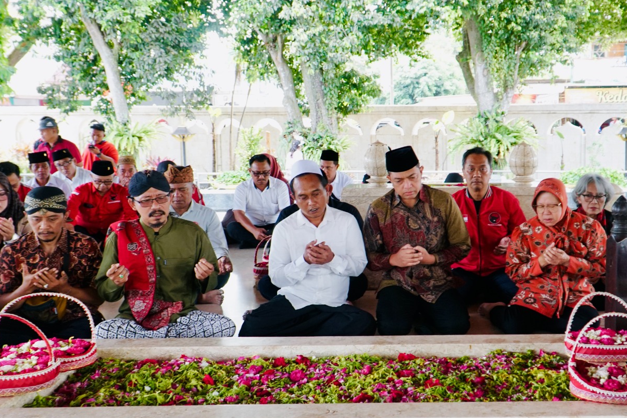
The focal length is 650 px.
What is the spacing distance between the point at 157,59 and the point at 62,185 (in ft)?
25.4

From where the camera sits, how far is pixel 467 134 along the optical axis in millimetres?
13604

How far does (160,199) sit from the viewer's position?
13.1 feet

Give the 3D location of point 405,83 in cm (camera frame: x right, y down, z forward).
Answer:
(433, -585, 3031)

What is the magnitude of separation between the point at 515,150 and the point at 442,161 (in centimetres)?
1302

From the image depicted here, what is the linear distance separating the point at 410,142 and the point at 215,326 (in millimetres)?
15643

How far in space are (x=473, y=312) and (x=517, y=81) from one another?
11.3 metres

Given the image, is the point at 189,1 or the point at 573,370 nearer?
the point at 573,370

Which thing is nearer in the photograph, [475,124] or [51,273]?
[51,273]

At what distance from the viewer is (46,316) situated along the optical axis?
391 cm

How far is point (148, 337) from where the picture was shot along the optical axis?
3.85 meters

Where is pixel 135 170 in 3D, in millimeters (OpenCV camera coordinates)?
(-2112, -460, 7857)

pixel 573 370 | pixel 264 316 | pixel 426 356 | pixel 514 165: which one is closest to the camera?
pixel 573 370

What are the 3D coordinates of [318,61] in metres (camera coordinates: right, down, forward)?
(0.12, -3.27, 14.52)

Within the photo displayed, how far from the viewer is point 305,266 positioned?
4.08 meters

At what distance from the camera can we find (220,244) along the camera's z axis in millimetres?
5114

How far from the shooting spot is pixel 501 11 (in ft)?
45.3

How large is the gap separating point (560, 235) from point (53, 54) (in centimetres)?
1348

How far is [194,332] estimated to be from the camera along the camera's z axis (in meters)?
3.96

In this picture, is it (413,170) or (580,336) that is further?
(413,170)

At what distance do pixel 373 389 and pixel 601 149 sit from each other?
16.7 meters

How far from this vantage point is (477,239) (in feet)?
16.3

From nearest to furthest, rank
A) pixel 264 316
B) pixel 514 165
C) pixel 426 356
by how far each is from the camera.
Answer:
pixel 426 356 < pixel 264 316 < pixel 514 165
